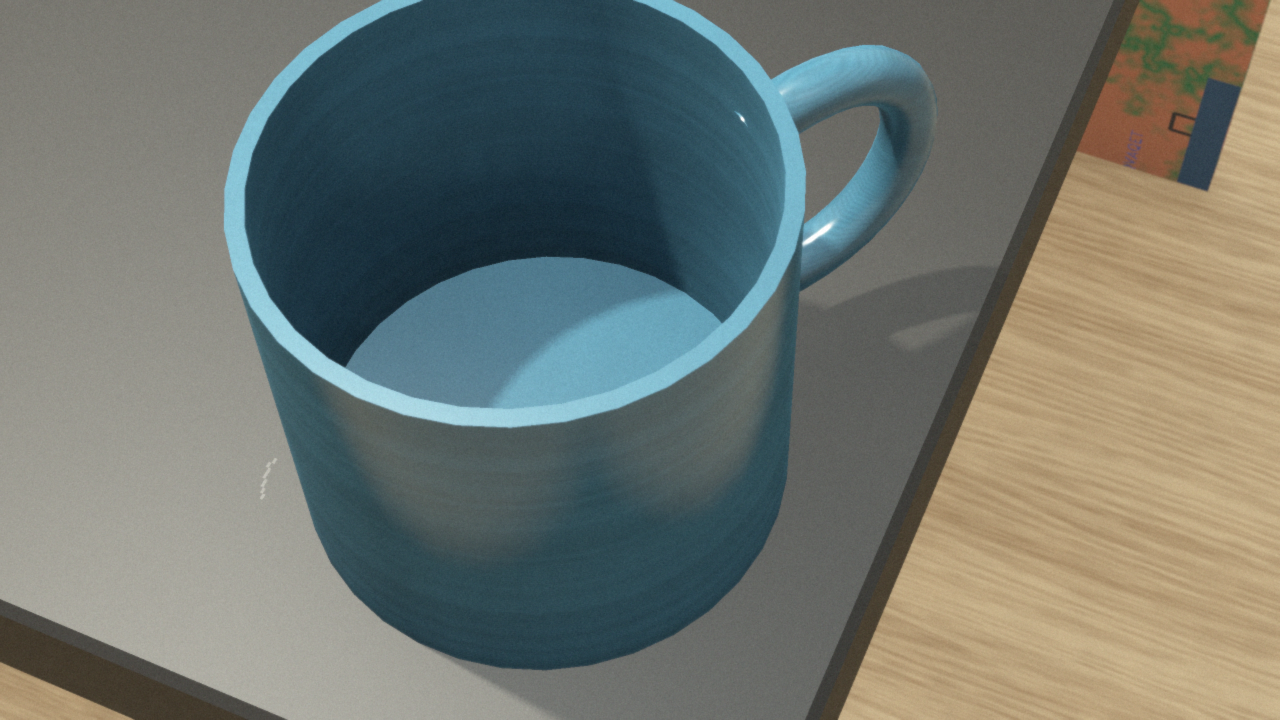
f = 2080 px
Operator: How far off is the point at column 945, row 497 from whoever took this picture? (Unit: inches)
Robot: 48
Operator: Give the depth of the mug at column 543, row 282 relative to the camera. (Unit: inches)
Robot: 15
Operator: Straight-line distance, the mug at column 543, row 282 to the point at column 602, row 98? (Unit: inches)
Robot: 2
Operator: How far is the point at column 625, row 342 located from the point at column 917, row 567? (Unit: inches)
Robot: 33
Operator: Need to know the nearer one: the point at column 602, row 98 or the point at column 917, row 567.
Robot: point at column 602, row 98
Operator: Checking: how far is the point at column 707, row 277 from my camera right now? (Unit: inches)
Robot: 15
